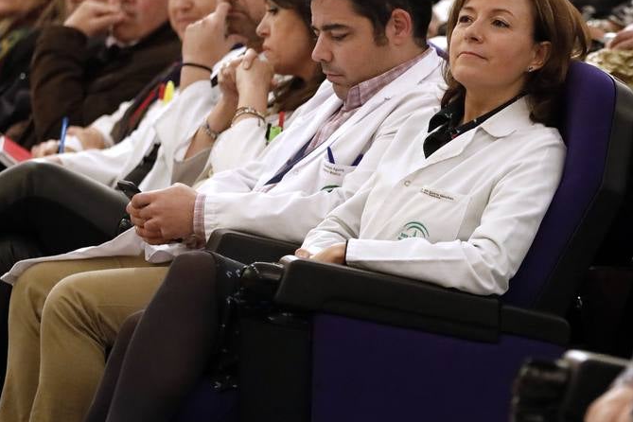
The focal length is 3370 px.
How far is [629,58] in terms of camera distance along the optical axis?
22.7 ft

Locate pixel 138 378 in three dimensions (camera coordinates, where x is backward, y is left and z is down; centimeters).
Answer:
(-500, 26, 25)

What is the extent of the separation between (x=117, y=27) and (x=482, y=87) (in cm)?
333

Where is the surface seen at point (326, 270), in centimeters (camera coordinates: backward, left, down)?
(-479, -1, 8)

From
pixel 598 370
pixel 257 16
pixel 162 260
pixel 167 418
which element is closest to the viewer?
pixel 598 370

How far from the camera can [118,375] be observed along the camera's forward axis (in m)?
5.18

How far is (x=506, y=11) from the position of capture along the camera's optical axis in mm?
5379

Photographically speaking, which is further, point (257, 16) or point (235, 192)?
point (257, 16)

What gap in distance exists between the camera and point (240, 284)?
4.95m

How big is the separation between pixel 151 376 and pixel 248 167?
158 centimetres

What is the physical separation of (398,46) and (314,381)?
4.41ft

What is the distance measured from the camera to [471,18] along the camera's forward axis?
5454 mm

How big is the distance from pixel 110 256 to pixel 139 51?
244 centimetres

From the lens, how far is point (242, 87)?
22.7 ft

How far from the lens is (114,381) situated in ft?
17.1

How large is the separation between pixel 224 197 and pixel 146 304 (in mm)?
251

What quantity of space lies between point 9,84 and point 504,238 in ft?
15.2

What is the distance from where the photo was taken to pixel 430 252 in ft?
16.2

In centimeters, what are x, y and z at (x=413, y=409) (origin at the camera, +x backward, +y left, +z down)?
(-486, -14, 29)

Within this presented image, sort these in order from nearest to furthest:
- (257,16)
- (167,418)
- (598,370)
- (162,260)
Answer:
(598,370) < (167,418) < (162,260) < (257,16)

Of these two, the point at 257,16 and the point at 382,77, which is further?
the point at 257,16

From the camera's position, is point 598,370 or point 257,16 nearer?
point 598,370

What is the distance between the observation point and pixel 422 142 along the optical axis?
5.68 metres
